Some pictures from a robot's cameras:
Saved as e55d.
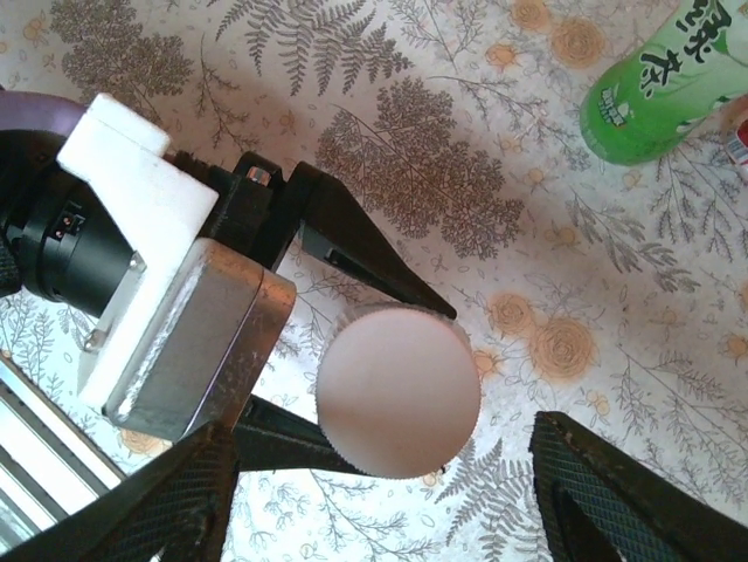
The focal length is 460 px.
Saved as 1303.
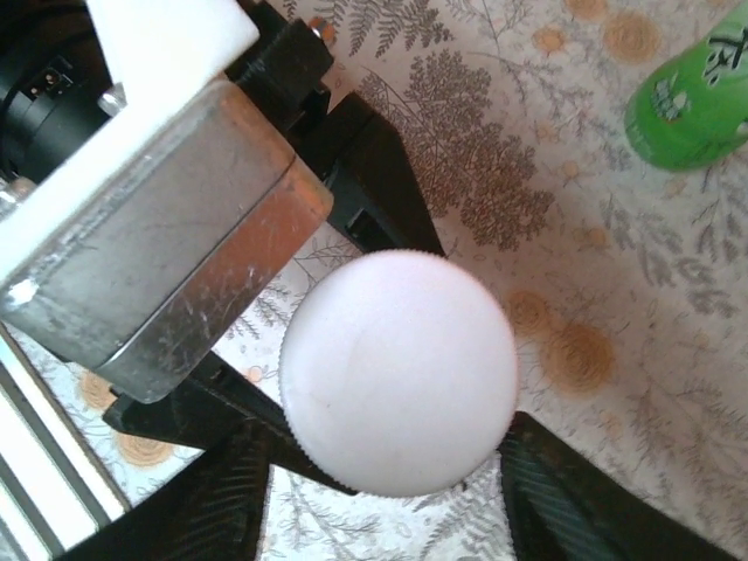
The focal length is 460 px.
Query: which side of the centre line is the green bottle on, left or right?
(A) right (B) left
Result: (A) right
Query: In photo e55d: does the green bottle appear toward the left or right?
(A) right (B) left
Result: (A) right
